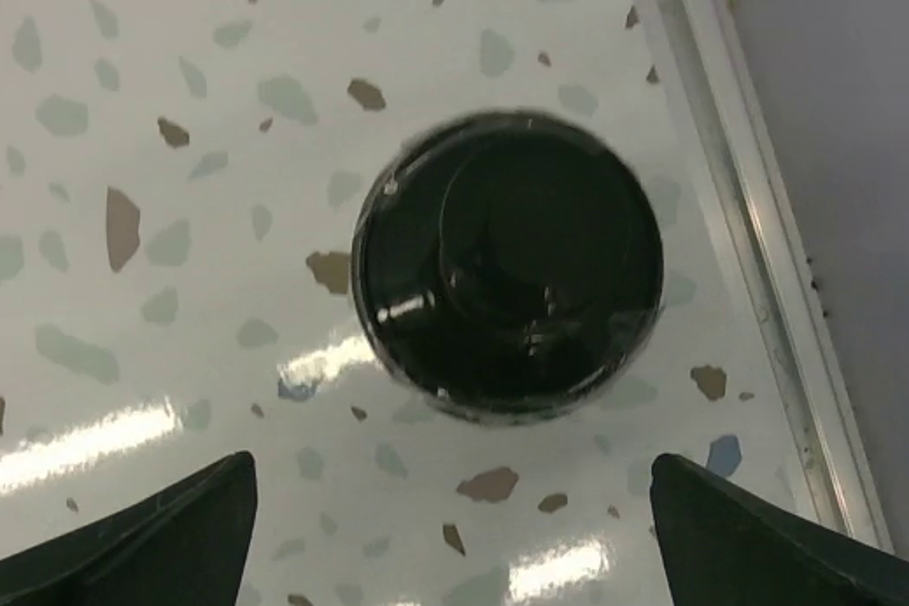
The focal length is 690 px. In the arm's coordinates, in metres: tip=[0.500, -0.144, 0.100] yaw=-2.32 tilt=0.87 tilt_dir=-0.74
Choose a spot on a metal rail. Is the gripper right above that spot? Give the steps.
Metal rail: pixel (761, 291)
Spot straight below the gripper: (455, 441)
Error right in the image ≈ 0.106 m
Error up in the image ≈ 0.052 m
Image right, in the arm's axes = (cos(yaw), sin(yaw)) = (cos(-2.32), sin(-2.32)) = (-0.681, -0.732)
Image up, in the arm's axes = (-sin(yaw), cos(yaw)) = (0.732, -0.681)
Move = error right * image right + error up * image up = 0.106 * (-0.681, -0.732) + 0.052 * (0.732, -0.681) = (-0.034, -0.113) m
New position = tip + move = (0.500, -0.144) + (-0.034, -0.113) = (0.466, -0.257) m
Length of the move = sqrt((-0.034)^2 + (-0.113)^2) = 0.118 m
Lined up (within 0.02 m)? 0.118 >= 0.02, so no
